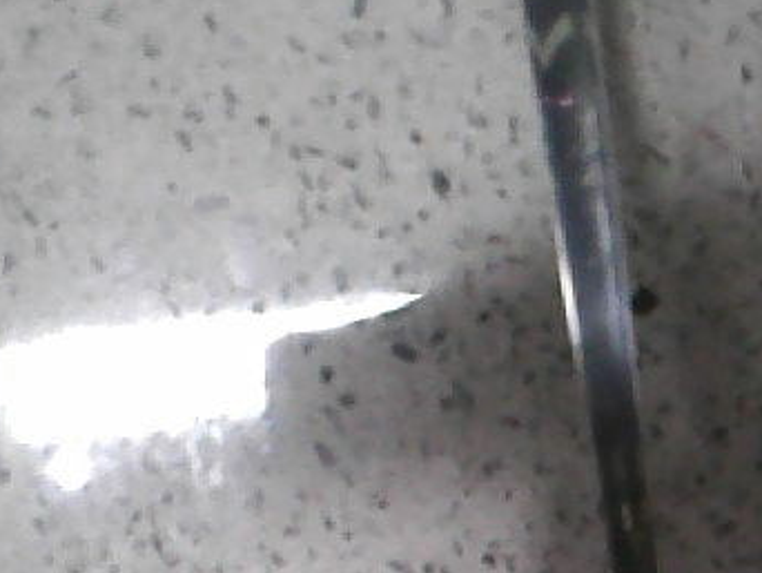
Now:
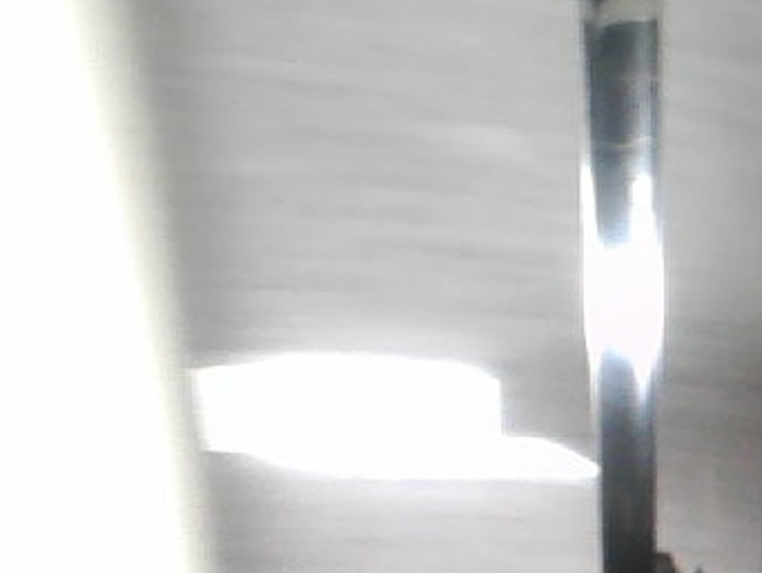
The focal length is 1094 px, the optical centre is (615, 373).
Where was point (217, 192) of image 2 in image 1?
out of view
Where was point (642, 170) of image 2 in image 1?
moved
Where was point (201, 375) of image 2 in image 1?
out of view
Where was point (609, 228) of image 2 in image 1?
moved
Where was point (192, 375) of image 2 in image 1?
out of view
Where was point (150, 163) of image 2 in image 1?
out of view
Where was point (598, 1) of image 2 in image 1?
moved
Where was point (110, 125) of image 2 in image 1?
out of view
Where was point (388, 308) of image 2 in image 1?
out of view
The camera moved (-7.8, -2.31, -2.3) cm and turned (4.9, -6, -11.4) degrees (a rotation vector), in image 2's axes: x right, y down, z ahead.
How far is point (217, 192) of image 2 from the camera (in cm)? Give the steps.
Same point in image 1: out of view, so can't triangulate
Estimated depth ≈ 16.5 cm
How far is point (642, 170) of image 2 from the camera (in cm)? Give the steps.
Same point in image 1: it moved, so can't triangulate
Estimated depth ≈ 10.8 cm
